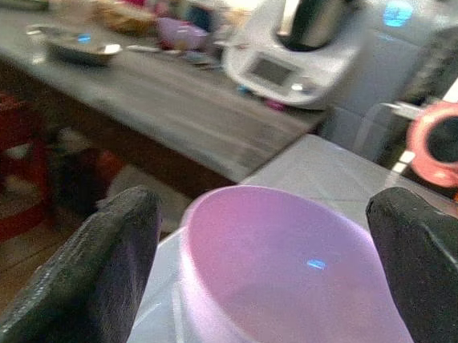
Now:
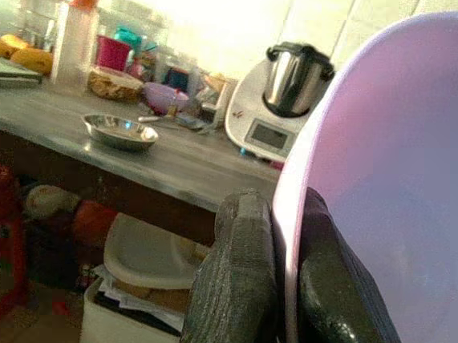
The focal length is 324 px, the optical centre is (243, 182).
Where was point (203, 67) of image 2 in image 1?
[229, 3]
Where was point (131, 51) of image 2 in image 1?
out of view
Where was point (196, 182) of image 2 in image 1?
[132, 96]
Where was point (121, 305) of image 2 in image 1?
hidden
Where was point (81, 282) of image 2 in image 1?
hidden
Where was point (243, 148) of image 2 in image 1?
[241, 85]
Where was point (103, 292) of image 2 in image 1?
hidden
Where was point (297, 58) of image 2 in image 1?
out of view
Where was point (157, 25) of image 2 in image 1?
out of view
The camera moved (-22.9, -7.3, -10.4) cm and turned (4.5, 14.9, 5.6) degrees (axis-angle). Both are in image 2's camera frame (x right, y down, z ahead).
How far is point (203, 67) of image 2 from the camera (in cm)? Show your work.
Match in image 1: (229, 3)
Lens distortion: small
Without the rotation = (229, 3) rotated by (-4.5, -14.9, -5.6) degrees = (127, 33)
Shift in x = 127 − 203 = -76 px
Pixels from centre = 127 − 243 = -116 px
Depth = (focal length × move right − pixels from centre × move ahead) / shift = (324 × (-22.9) − (-116) × (-10.4)) / (-76) = (-7419.6 − 1206.4) / (-76) = -8626 / (-76) = 113.5 cm
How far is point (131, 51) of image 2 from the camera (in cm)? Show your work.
Match in image 1: out of view, so can't triangulate
Depth by eye ≈ 108.3 cm
